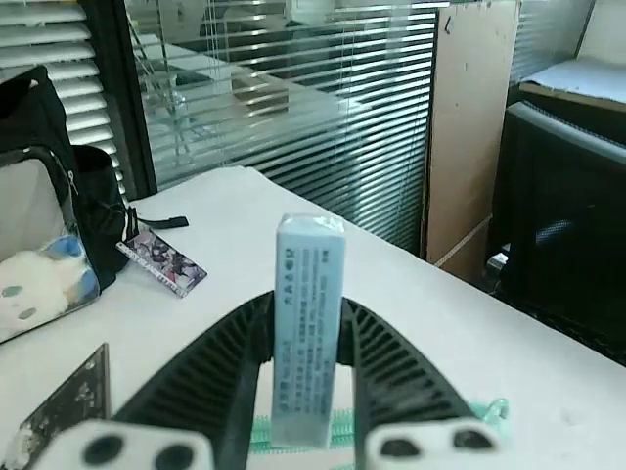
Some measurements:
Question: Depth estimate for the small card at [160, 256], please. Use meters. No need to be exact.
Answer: Looks like 0.57 m.

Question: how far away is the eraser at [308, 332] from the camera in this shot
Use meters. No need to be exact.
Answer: Looks like 0.12 m.

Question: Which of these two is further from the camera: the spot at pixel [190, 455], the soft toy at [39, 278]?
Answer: The soft toy at [39, 278] is further away.

